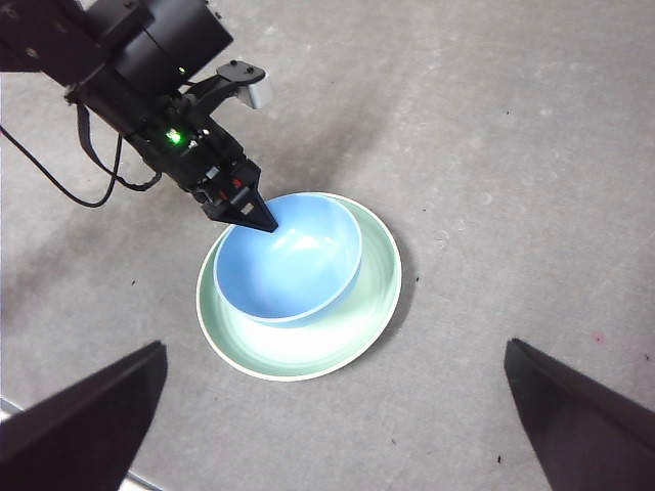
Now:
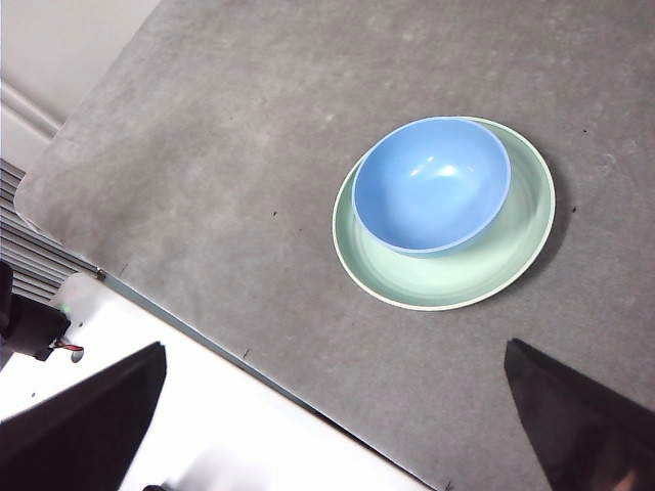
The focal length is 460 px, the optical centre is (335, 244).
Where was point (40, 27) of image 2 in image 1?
out of view
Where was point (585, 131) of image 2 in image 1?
[425, 210]
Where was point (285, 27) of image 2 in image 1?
hidden
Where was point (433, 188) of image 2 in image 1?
[296, 258]
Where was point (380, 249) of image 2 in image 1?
[243, 319]
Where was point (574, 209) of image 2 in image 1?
[417, 278]
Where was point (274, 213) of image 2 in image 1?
[133, 282]
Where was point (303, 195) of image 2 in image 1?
[166, 264]
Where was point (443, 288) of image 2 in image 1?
[306, 357]
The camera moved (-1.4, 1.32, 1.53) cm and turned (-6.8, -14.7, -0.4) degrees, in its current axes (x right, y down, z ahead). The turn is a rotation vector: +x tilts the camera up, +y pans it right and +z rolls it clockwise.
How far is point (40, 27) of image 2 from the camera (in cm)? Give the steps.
Same point in image 1: out of view, so can't triangulate
Depth by eye ≈ 122.9 cm
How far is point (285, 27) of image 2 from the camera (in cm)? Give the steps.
Same point in image 1: hidden, so can't triangulate
Depth by eye ≈ 65.0 cm
